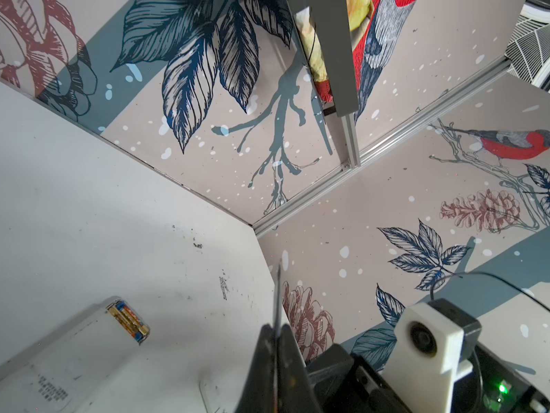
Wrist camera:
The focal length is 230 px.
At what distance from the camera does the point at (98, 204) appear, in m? The point at (98, 204) sits about 0.304 m away.
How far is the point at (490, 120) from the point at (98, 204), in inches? About 38.4 in, straight-line.
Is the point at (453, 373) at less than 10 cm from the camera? No.
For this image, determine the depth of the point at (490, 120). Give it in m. Depth: 0.681 m.
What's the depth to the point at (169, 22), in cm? I'd estimate 33.7 cm.
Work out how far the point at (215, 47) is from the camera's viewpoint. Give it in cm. 38.8 cm from the camera.
